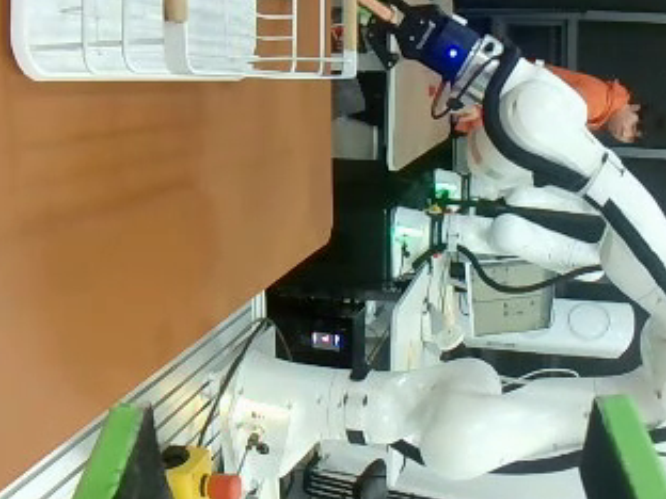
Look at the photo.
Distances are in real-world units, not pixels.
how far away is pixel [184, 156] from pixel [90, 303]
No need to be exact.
roughly 0.20 m

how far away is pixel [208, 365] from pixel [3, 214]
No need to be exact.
roughly 0.52 m

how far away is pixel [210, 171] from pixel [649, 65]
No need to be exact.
roughly 2.86 m

